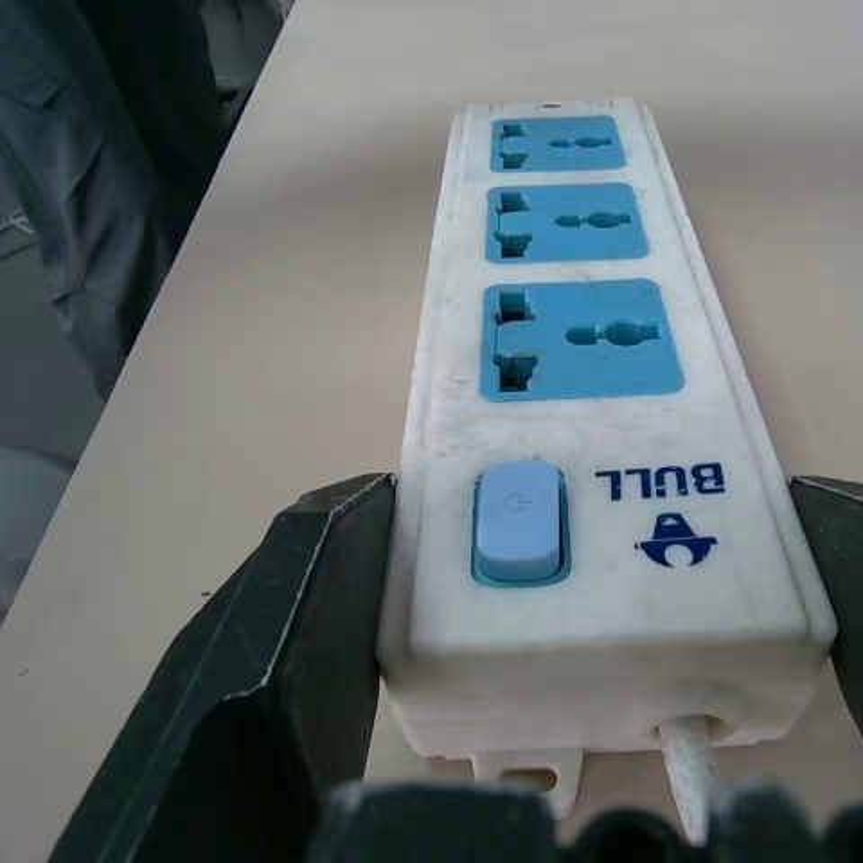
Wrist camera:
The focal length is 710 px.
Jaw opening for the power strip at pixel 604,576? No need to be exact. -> roughly 6 centimetres
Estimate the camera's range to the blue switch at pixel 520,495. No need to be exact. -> roughly 9 centimetres
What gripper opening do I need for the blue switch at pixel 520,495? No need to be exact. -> roughly 1 centimetre
